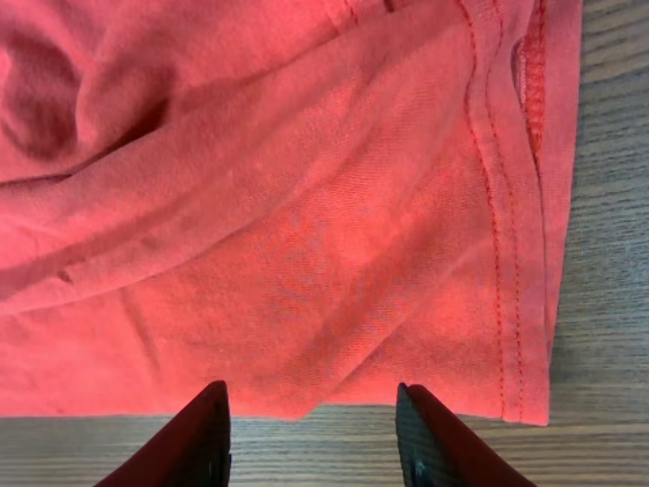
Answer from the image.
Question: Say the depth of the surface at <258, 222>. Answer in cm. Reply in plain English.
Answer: Relative to the camera, the surface at <258, 222> sits at a depth of 15.1 cm.

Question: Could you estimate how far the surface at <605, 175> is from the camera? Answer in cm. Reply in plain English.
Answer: The surface at <605, 175> sits 12.2 cm from the camera.

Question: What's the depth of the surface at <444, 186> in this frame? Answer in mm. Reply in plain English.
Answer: The surface at <444, 186> has a depth from the camera of 132 mm.

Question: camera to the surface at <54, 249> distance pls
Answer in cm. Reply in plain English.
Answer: Seen from the camera, the surface at <54, 249> lies at a depth of 17.5 cm.

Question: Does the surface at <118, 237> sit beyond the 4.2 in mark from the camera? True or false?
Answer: true

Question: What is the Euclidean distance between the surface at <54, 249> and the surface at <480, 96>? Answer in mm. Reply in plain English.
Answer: As the crow flies, the surface at <54, 249> to the surface at <480, 96> is 166 mm.

